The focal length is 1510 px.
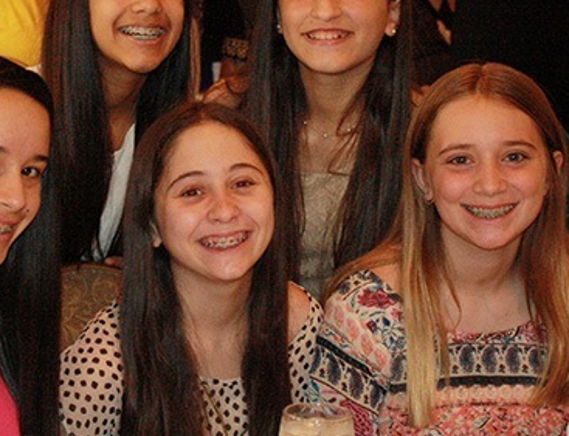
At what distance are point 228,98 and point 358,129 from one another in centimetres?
29

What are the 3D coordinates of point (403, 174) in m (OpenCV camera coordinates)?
(0.22, -0.08, 2.75)

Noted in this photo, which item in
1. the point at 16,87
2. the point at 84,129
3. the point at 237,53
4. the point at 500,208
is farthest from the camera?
the point at 237,53

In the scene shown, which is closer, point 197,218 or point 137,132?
point 197,218

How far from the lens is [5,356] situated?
7.24ft

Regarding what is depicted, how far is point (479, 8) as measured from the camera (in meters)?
5.66

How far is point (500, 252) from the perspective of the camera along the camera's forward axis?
2.62 m

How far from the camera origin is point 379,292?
2.56 meters

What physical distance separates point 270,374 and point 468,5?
3465 mm

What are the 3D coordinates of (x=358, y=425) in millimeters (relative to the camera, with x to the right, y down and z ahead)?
(119, 332, 2440)

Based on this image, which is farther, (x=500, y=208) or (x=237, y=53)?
(x=237, y=53)

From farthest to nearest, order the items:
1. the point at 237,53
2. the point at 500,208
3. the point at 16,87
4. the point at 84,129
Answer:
the point at 237,53 > the point at 84,129 > the point at 500,208 > the point at 16,87

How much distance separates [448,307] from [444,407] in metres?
0.18

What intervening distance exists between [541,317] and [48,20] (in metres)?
1.24

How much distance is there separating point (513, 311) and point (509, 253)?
108mm

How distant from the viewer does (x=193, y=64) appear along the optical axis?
3232 mm

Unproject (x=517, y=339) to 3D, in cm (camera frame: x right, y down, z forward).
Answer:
(39, 20, 253)

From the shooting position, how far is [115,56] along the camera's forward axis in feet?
10.0

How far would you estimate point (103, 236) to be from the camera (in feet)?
10.3

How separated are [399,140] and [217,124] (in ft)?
2.23

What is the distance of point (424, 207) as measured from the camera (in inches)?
106

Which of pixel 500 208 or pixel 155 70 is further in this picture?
pixel 155 70

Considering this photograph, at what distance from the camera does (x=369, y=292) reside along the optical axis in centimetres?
256
